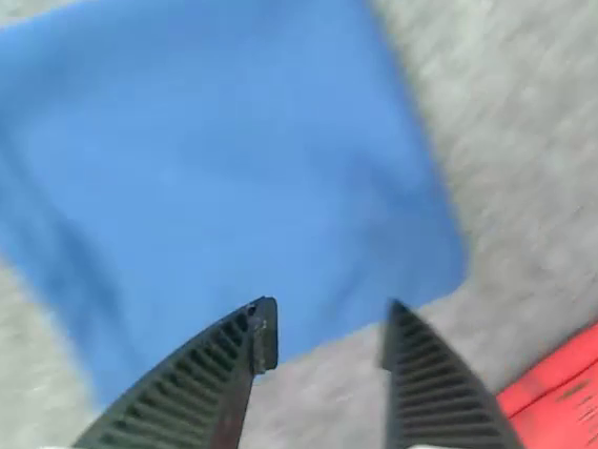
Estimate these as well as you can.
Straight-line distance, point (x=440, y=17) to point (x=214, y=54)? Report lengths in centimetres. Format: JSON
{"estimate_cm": 9.5}
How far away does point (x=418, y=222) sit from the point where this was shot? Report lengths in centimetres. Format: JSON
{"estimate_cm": 21.5}
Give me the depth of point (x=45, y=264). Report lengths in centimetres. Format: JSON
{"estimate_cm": 20.4}
